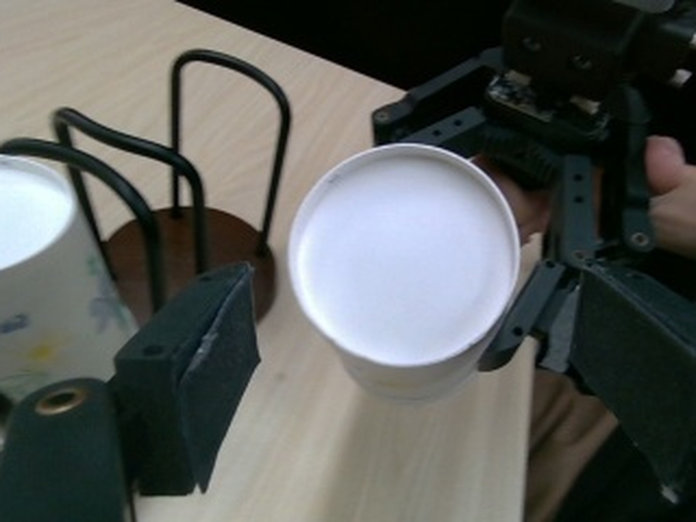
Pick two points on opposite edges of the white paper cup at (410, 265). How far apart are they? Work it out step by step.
True size ≈ 5.0 cm
Endpoints: (323, 330), (502, 199)
Size in pixels = √((502 − 323)² + (330 − 199)²) = 222 px
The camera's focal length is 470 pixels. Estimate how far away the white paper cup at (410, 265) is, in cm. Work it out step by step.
Depth = focal length × true size ÷ size in pixels = 470 × 5.0 ÷ 222 = 10.6 cm
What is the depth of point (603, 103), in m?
0.183
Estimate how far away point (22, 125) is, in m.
0.354
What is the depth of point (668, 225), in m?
0.296
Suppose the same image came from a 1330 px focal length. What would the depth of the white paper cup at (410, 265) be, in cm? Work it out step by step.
Depth = focal length × true size ÷ size in pixels = 1330 × 5.0 ÷ 222 = 30.0 cm
